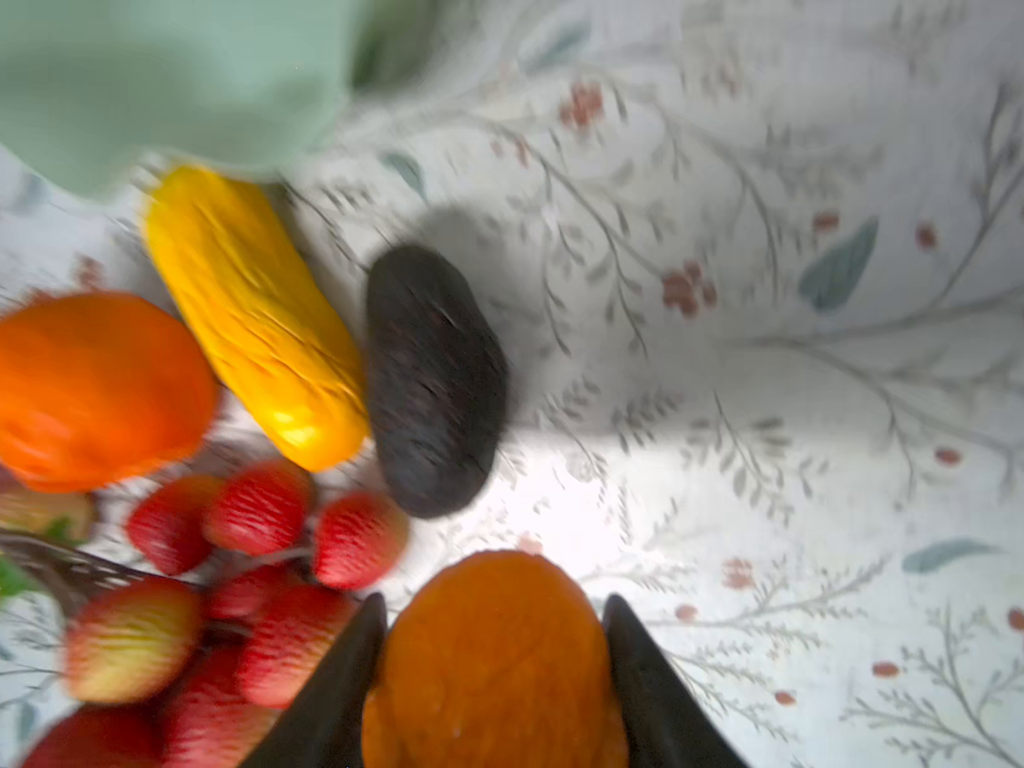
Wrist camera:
farther from camera: the ridged yellow fruit near 273,337 or the small orange near 491,689? The ridged yellow fruit.
gripper aperture needed for the strawberry near 363,523 (centimetres)? 3 cm.
